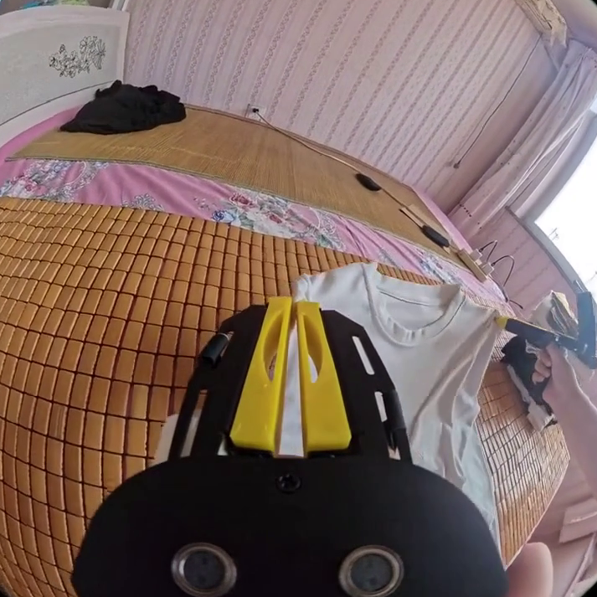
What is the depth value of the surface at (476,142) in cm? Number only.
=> 135.7
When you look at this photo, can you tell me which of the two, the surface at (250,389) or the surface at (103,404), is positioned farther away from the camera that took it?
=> surface at (103,404)
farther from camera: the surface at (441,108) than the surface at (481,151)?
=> no
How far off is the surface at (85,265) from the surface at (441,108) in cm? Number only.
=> 209.8
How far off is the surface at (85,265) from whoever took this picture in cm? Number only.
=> 28.2
